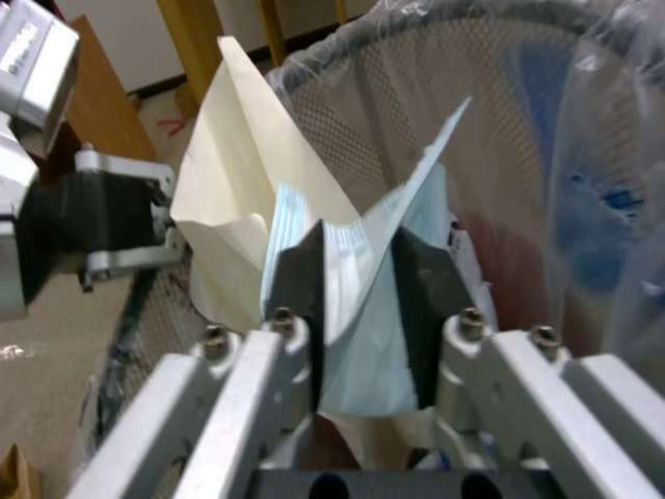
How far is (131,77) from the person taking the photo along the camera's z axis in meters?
1.946

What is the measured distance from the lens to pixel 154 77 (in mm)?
1927

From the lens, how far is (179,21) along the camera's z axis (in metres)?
1.324

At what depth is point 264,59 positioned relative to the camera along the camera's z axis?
1.744 meters

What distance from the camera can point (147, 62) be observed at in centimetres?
189.2

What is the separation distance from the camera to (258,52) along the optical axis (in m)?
1.732
